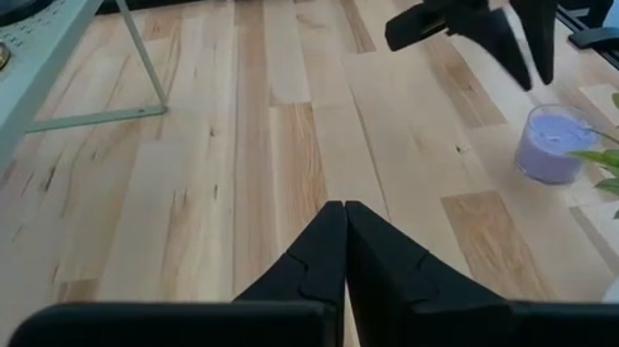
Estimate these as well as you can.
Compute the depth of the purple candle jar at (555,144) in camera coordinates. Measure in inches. about 12.2 inches
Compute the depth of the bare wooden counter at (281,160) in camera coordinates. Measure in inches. about 14.7 inches
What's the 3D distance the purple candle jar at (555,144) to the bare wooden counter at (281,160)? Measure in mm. about 223 millimeters
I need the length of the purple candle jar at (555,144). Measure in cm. about 6.7 centimeters
